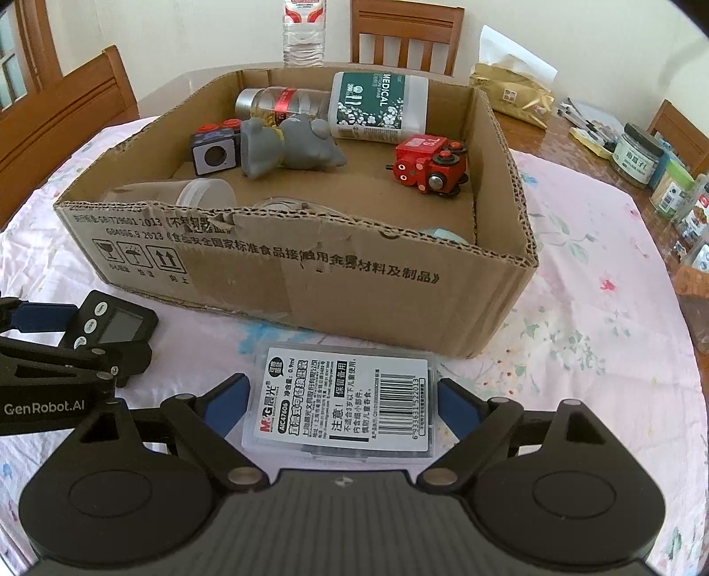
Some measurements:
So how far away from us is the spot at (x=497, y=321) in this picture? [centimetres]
The depth is 13.0 centimetres.
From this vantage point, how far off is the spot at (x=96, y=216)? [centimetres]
Around 12.9 centimetres.
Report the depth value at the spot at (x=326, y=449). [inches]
Depth: 5.4 inches.
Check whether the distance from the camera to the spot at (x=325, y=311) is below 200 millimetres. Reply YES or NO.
YES
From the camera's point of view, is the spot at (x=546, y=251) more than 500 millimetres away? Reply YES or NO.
NO
